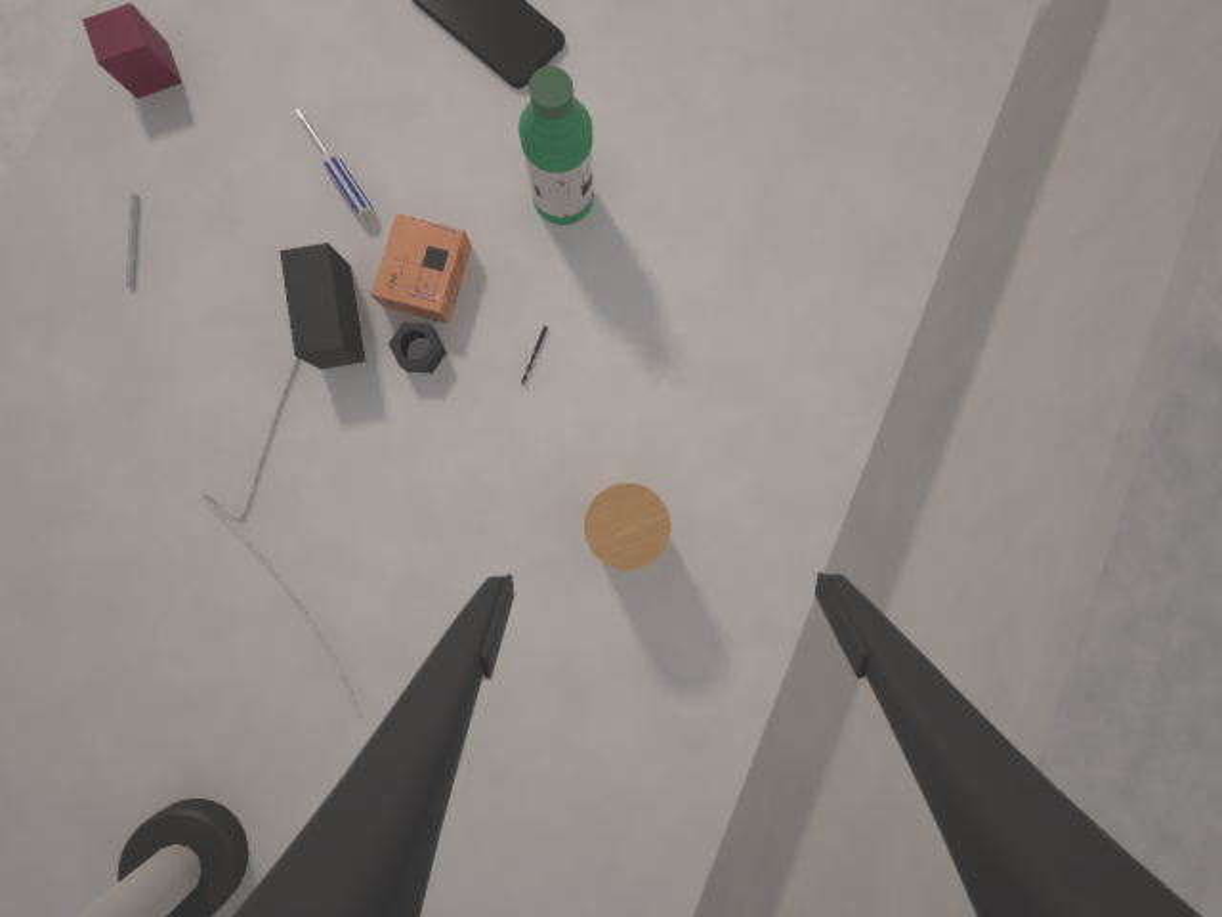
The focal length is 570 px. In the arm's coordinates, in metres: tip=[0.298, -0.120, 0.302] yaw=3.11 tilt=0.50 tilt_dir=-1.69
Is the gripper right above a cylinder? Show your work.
Cylinder: pixel (627, 526)
Where the gripper would land: (622, 538)
Error right in the image ≈ 0.004 m
Error up in the image ≈ 0.009 m
Image right, in the arm's axes = (cos(yaw), sin(yaw)) = (cos(3.11), sin(3.11)) = (-1.000, 0.032)
Image up, in the arm's axes = (-sin(yaw), cos(yaw)) = (-0.032, -1.000)
Move = error right × image right + error up × image up = 0.004 × (-1.000, 0.032) + 0.009 × (-0.032, -1.000) = (-0.004, -0.009) m
Goal = tip + move = (0.298, -0.120) + (-0.004, -0.009) = (0.294, -0.129) m
Distance to move = √((-0.004)² + (-0.009)²) = 0.010 m
Lined up (within 0.02 m)? 0.010 < 0.02, so yes
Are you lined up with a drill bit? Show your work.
Drill bit: pixel (535, 352)
Where the gripper would land: (622, 538)
Error right in the image ≈ -0.070 m
Error up in the image ≈ 0.160 m
Image right, in the arm's axes = (cos(yaw), sin(yaw)) = (cos(3.11), sin(3.11)) = (-1.000, 0.032)
Image up, in the arm's axes = (-sin(yaw), cos(yaw)) = (-0.032, -1.000)
Move = error right × image right + error up × image up = -0.070 × (-1.000, 0.032) + 0.160 × (-0.032, -1.000) = (0.065, -0.162) m
Goal = tip + move = (0.298, -0.120) + (0.065, -0.162) = (0.363, -0.282) m
Distance to move = √(0.065² + (-0.162)²) = 0.175 m
Lined up (within 0.02 m)? 0.175 ≥ 0.02, so no
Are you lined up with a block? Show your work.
Block: pixel (321, 306)
Where the gripper would land: (622, 538)
Error right in the image ≈ -0.237 m
Error up in the image ≈ 0.187 m
Image right, in the arm's axes = (cos(yaw), sin(yaw)) = (cos(3.11), sin(3.11)) = (-1.000, 0.032)
Image up, in the arm's axes = (-sin(yaw), cos(yaw)) = (-0.032, -1.000)
Move = error right × image right + error up × image up = -0.237 × (-1.000, 0.032) + 0.187 × (-0.032, -1.000) = (0.231, -0.195) m
Goal = tip + move = (0.298, -0.120) + (0.231, -0.195) = (0.529, -0.315) m
Distance to move = √(0.231² + (-0.195)²) = 0.302 m
Lined up (within 0.02 m)? 0.302 ≥ 0.02, so no
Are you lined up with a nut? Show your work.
Nut: pixel (405, 341)
Where the gripper would land: (622, 538)
Error right in the image ≈ -0.181 m
Error up in the image ≈ 0.168 m
Image right, in the arm's axes = (cos(yaw), sin(yaw)) = (cos(3.11), sin(3.11)) = (-1.000, 0.032)
Image up, in the arm's axes = (-sin(yaw), cos(yaw)) = (-0.032, -1.000)
Move = error right × image right + error up × image up = -0.181 × (-1.000, 0.032) + 0.168 × (-0.032, -1.000) = (0.176, -0.174) m
Goal = tip + move = (0.298, -0.120) + (0.176, -0.174) = (0.474, -0.294) m
Distance to move = √(0.176² + (-0.174)²) = 0.247 m
Lined up (within 0.02 m)? 0.247 ≥ 0.02, so no
